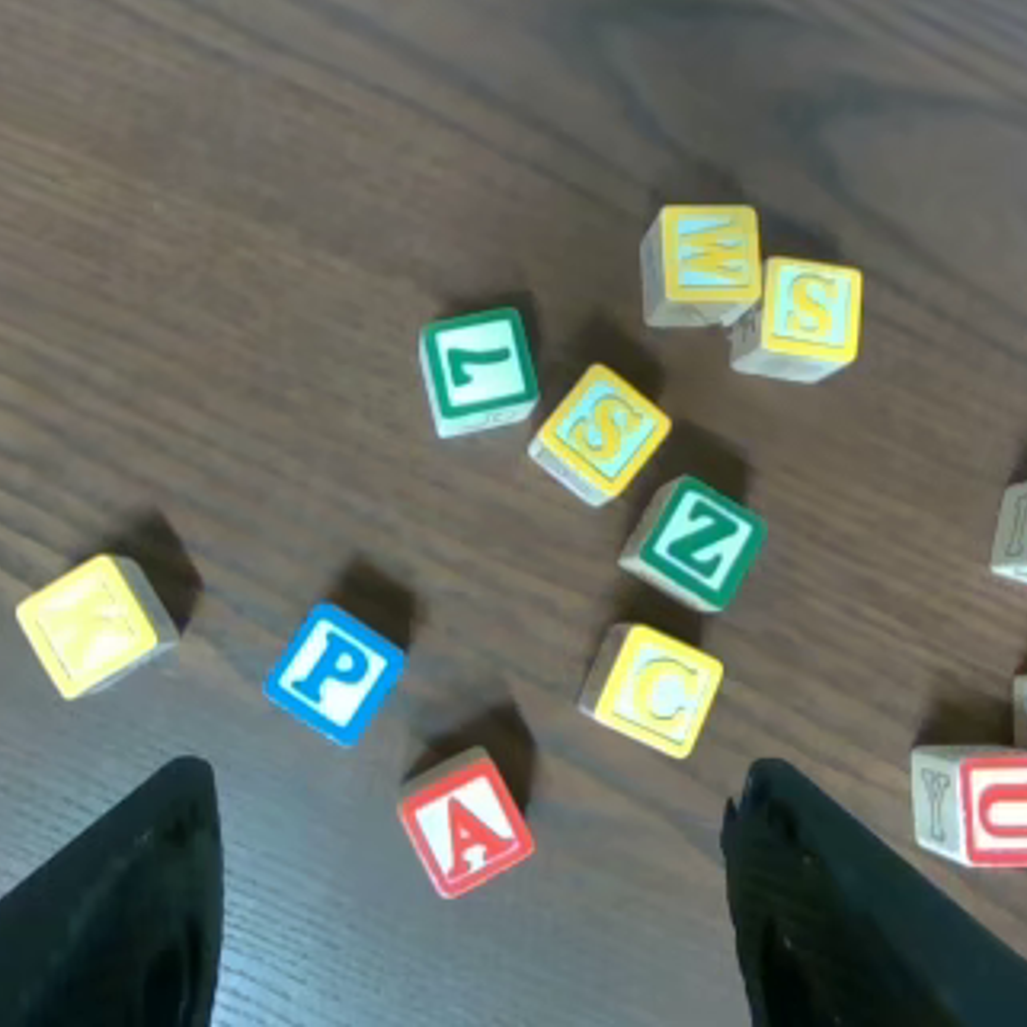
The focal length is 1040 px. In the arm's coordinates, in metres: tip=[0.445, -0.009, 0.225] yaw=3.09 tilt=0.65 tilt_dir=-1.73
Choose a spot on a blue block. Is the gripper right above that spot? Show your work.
Blue block: at (337, 673)
Going straight down, the gripper lands at: (400, 698)
Gap right in the image ≈ -0.018 m
Gap up in the image ≈ 0.008 m
Image right, in the arm's axes = (cos(yaw), sin(yaw)) = (cos(3.09), sin(3.09)) = (-0.999, 0.052)
Image up, in the arm's axes = (-sin(yaw), cos(yaw)) = (-0.052, -0.999)
Move = gap right × image right + gap up × image up = -0.018 × (-0.999, 0.052) + 0.008 × (-0.052, -0.999) = (0.018, -0.009) m
Goal = tip + move = (0.445, -0.009) + (0.018, -0.009) = (0.463, -0.018) m
Distance to move = √(0.018² + (-0.009)²) = 0.02012 m
Lined up (within 0.02 m)? 0.02012 ≥ 0.02, so no
